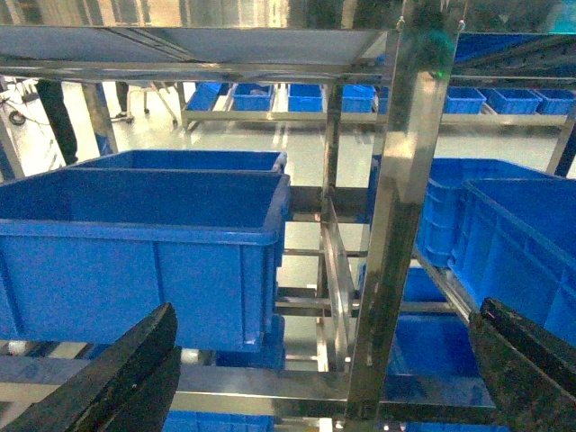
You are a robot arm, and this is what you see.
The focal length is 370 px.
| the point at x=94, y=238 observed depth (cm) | 40.4 |
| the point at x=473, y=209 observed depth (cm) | 57.8 |
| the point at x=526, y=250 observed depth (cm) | 43.5 |
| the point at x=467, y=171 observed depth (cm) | 106.9 |
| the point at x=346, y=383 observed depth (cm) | 43.7 |
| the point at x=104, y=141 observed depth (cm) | 103.3 |
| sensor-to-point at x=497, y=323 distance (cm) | 9.1 |
